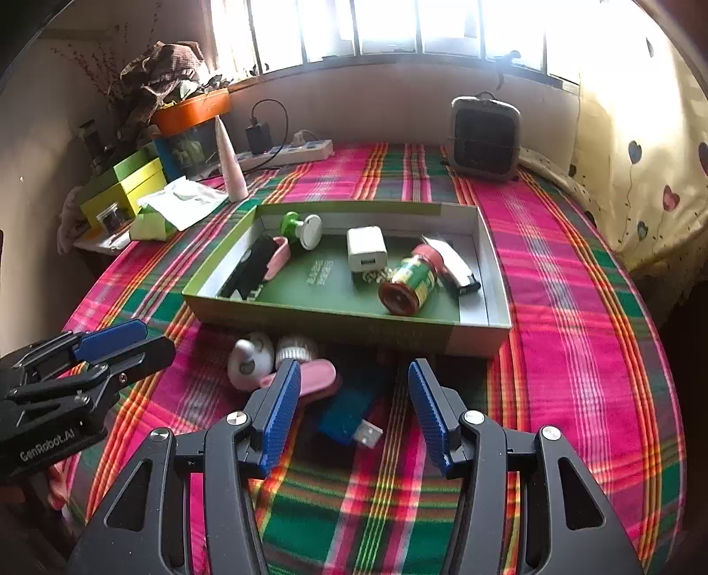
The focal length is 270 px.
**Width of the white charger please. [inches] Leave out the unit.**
1.2

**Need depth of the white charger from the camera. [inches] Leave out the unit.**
8.8

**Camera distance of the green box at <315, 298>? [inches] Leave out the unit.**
8.6

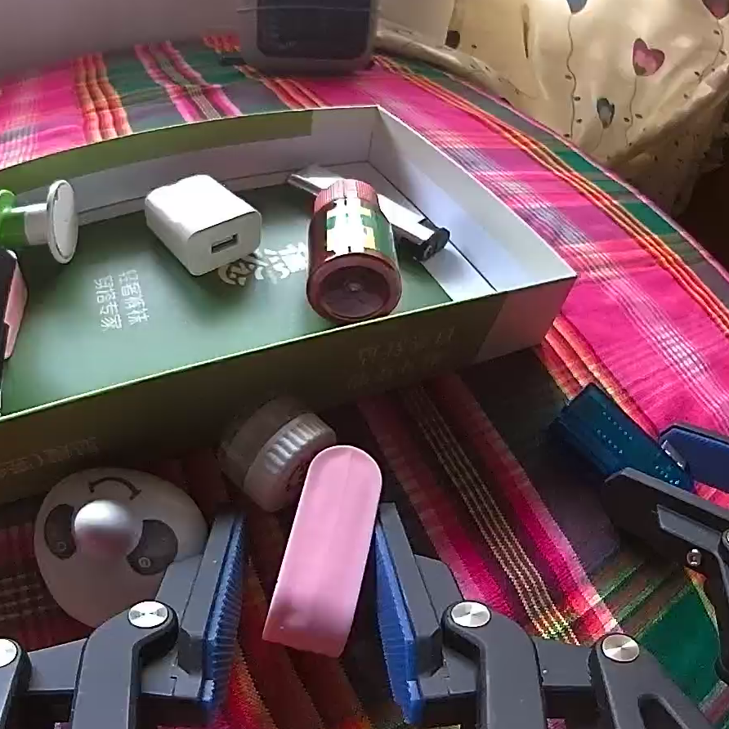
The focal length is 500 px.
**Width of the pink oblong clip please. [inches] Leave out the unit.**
0.7

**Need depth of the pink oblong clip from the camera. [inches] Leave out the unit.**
3.8

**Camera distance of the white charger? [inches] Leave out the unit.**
6.9

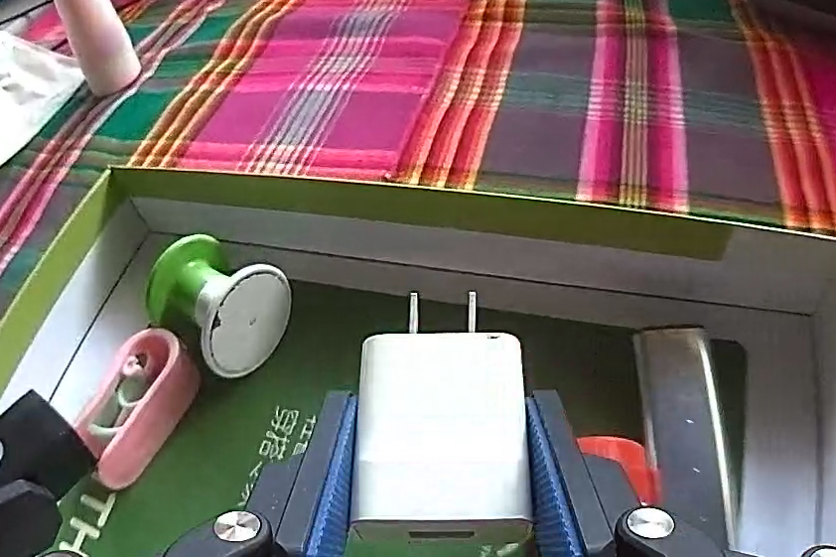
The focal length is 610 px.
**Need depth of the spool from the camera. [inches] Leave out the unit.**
6.3

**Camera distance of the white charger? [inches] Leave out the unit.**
4.5

